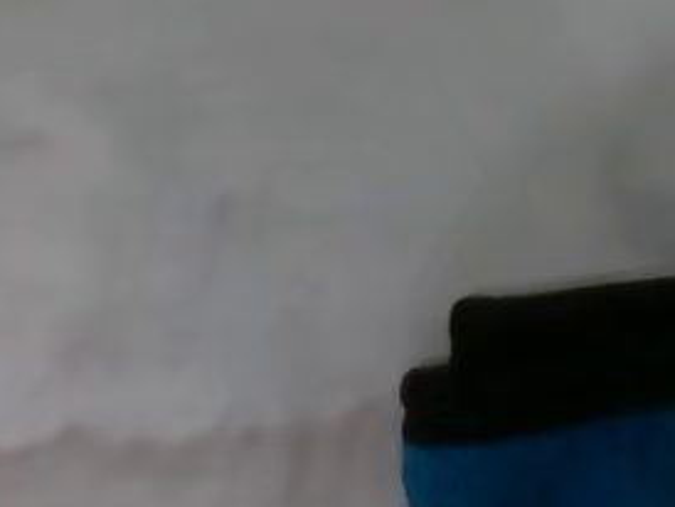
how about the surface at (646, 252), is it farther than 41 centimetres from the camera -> Nope
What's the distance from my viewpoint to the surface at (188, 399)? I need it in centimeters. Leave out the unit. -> 20.5
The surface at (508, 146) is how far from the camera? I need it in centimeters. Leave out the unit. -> 21.2
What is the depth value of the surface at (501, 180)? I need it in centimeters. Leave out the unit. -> 21.1
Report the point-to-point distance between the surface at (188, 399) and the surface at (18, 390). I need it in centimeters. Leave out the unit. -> 2.2
